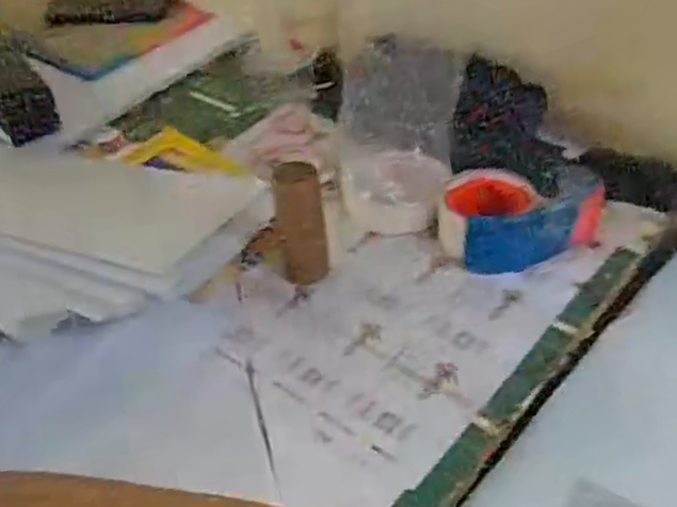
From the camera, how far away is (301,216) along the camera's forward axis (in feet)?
2.140

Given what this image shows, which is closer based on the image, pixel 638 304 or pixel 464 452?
pixel 464 452

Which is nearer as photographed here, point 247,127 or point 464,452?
point 464,452

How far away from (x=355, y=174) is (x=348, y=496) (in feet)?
1.106

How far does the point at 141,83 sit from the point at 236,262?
393 mm

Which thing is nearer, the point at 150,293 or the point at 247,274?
the point at 150,293

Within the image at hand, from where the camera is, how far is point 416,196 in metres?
0.716

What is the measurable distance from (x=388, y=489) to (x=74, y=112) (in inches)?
24.65

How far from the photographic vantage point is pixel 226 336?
0.623 m

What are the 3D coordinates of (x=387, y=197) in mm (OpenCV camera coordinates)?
(45, -51, 721)

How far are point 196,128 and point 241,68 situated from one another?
13.3cm

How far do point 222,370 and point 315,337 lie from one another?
0.083 metres

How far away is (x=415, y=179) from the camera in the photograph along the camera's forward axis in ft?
2.333

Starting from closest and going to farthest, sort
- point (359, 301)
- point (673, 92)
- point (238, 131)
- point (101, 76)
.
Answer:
point (359, 301), point (673, 92), point (238, 131), point (101, 76)

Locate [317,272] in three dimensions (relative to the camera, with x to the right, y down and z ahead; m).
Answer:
(-0.020, 0.018, 0.678)

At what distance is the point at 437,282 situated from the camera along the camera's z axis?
2.214ft

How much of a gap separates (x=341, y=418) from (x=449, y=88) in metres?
0.318

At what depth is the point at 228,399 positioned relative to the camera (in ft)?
1.891

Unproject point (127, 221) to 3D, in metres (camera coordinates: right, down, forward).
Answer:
(-0.212, -0.032, 0.757)

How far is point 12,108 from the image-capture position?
0.838 meters

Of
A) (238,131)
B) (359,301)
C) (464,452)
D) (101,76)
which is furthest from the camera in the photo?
(101,76)

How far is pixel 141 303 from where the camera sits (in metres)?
0.587

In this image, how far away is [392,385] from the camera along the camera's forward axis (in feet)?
1.918
